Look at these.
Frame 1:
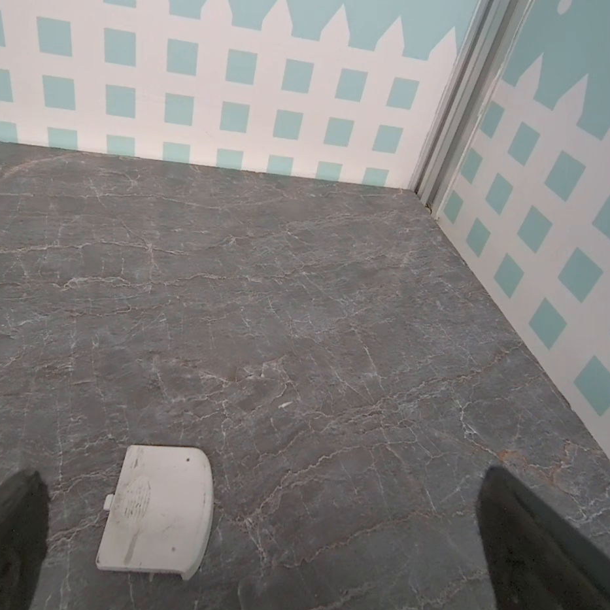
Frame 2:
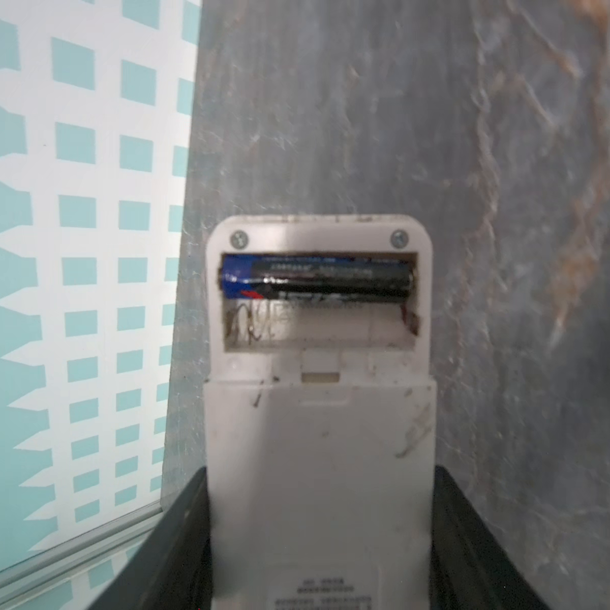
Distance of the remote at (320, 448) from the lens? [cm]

Close to 8.0 centimetres.

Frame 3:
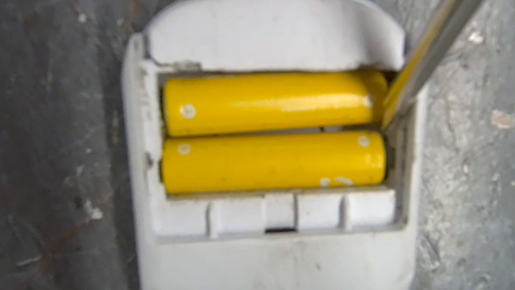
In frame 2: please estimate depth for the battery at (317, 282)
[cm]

7.8 centimetres, roughly.

